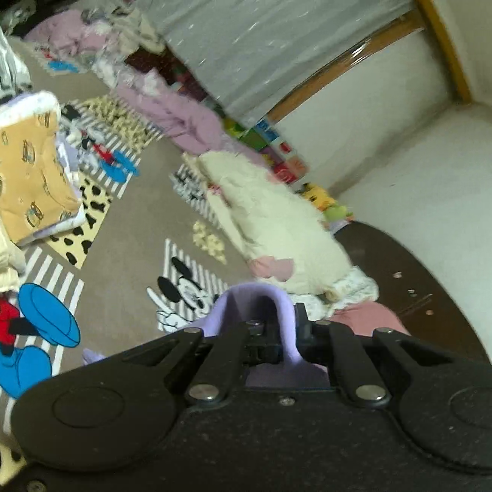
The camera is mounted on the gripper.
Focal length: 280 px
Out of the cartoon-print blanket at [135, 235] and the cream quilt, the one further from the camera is the cream quilt.
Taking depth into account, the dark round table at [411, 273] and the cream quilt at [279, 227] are 73.5 centimeters apart.
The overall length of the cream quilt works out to 89.8 centimeters.
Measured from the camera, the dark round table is 133.4 centimeters away.
